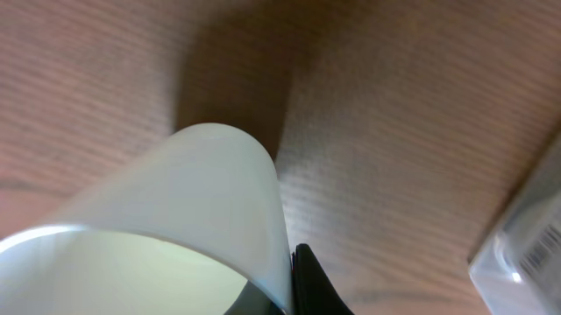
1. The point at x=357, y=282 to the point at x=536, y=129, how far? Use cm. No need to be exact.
13
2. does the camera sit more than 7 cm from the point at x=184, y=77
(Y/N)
Y.
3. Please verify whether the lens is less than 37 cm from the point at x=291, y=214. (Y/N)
Y.
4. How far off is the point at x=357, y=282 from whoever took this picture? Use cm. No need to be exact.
19
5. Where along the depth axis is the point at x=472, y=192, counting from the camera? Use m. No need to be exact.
0.16
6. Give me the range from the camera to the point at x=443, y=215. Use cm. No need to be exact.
17
